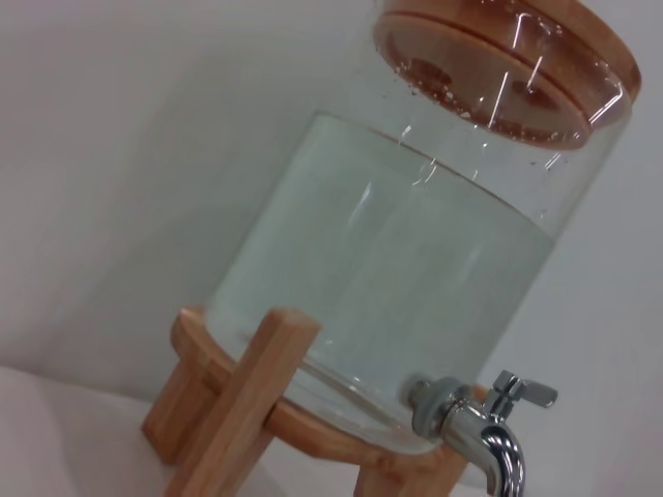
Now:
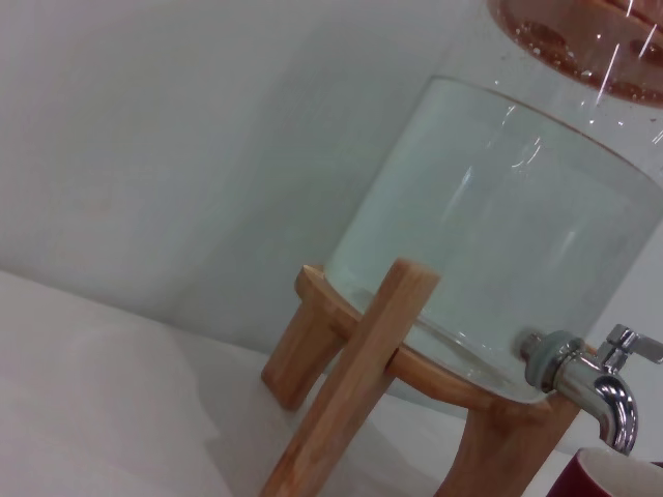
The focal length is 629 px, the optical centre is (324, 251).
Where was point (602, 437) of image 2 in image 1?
[489, 492]
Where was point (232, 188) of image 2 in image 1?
[110, 222]
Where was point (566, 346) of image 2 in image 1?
[453, 394]
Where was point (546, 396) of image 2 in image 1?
[434, 446]
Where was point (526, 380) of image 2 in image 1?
[414, 430]
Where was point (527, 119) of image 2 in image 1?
[410, 159]
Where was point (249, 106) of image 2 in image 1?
[128, 134]
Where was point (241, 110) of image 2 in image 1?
[120, 138]
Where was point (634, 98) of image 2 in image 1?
[514, 139]
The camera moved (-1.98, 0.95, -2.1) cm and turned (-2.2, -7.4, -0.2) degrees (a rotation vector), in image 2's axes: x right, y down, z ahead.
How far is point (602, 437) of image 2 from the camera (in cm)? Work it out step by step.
In image 1: (489, 492)
Lens distortion: small
Corrected for the turn = (489, 492) rotated by (2.2, 7.4, 0.2) degrees = (575, 475)
Parallax in y = 475 − 437 = 38 px
Pixels from centre = 475 − 251 = 224 px
Depth = (focal length × move down − pixels from centre × move ahead) / parallax = (629 × 0.95 − 224 × (-2.1)) / 38 = (597.55 − (-470.4)) / 38 = 1067.95 / 38 = 28.1 cm
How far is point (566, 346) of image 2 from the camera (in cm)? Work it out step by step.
In image 1: (453, 394)
Lens distortion: small
Corrected for the turn = (453, 394) rotated by (2.2, 7.4, 0.2) degrees = (539, 374)
Parallax in y = 374 − 346 = 28 px
Pixels from centre = 374 − 251 = 123 px
Depth = (focal length × move down − pixels from centre × move ahead) / parallax = (629 × 0.95 − 123 × (-2.1)) / 28 = (597.55 − (-258.3)) / 28 = 855.85 / 28 = 30.6 cm
